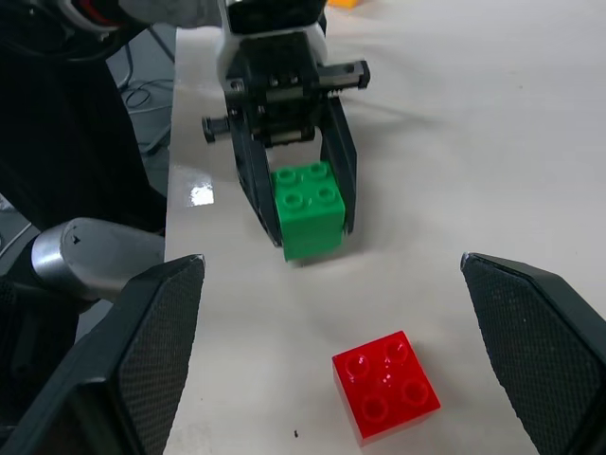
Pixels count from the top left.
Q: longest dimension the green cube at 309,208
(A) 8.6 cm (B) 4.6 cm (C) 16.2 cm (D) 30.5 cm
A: B
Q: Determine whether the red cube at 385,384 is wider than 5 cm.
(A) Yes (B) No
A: B
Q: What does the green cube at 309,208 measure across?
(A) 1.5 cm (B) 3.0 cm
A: B
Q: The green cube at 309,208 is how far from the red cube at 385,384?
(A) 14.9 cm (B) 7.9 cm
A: B
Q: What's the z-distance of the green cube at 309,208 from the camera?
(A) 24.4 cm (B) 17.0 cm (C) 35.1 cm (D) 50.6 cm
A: B
